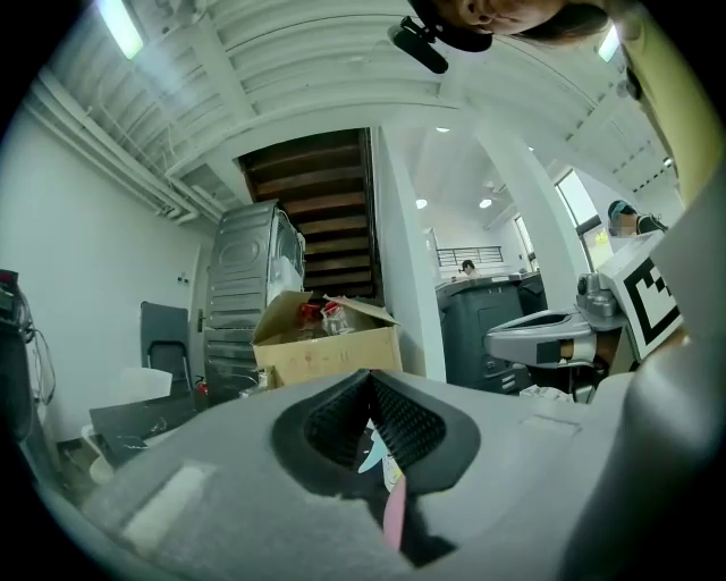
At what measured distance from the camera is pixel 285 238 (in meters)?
1.109

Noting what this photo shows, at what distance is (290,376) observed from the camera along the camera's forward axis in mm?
524

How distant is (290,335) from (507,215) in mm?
7584

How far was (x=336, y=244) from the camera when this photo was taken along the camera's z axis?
2047 mm

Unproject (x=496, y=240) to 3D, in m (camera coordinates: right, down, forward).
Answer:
(5.158, -1.900, 5.603)

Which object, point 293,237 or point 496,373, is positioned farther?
point 293,237

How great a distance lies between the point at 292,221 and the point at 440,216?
613.7 cm

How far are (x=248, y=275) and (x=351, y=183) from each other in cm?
131.5

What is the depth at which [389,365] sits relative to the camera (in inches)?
19.92

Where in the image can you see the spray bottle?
(394, 514)

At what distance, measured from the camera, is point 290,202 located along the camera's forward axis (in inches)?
67.22

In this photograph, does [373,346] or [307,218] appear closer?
[373,346]

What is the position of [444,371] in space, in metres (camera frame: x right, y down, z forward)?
(0.364, 0.381, 0.696)

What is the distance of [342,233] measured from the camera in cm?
195.9

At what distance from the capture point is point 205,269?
6.880 feet

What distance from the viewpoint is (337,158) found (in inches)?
54.93

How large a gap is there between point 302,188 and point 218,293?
128.6 centimetres

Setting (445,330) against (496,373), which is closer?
(496,373)
